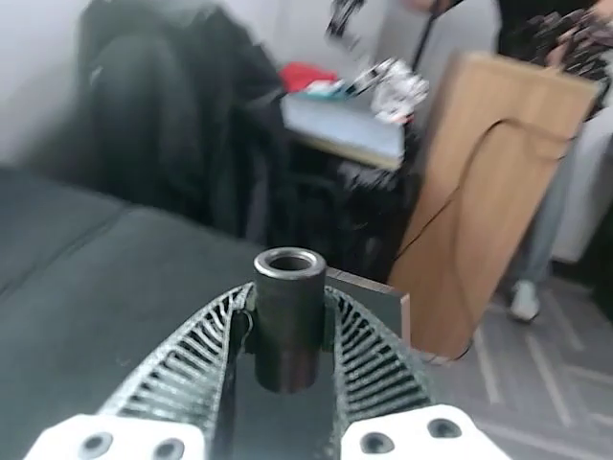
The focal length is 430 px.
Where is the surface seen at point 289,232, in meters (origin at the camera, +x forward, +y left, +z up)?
(0.919, 0.026, -0.018)

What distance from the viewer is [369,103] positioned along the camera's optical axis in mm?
1350

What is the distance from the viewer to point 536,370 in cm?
139.3

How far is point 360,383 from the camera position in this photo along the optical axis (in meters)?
0.091

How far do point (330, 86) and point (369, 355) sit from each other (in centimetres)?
127.5

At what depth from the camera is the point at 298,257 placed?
0.417 ft

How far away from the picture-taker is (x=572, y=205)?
1.833 m

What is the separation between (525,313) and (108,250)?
1615mm

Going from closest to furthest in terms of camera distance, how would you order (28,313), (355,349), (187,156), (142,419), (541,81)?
(142,419) < (355,349) < (28,313) < (187,156) < (541,81)

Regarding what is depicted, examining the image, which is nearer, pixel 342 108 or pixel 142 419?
pixel 142 419

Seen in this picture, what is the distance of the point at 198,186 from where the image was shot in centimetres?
73.1

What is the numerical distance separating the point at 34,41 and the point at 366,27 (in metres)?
1.154

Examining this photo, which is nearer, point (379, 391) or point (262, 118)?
point (379, 391)

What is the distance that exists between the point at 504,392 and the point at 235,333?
138.6cm

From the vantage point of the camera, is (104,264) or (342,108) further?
(342,108)

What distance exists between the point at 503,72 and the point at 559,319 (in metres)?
1.129

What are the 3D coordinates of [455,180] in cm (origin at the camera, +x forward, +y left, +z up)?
(114.8, -40.4, 11.4)

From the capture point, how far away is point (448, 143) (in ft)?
3.655

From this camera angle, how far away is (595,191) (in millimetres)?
1792

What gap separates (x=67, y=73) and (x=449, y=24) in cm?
131.2

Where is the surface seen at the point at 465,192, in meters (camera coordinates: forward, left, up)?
(1.152, -0.433, 0.084)

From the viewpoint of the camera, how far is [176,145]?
0.681 m

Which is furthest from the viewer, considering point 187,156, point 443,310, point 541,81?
point 443,310
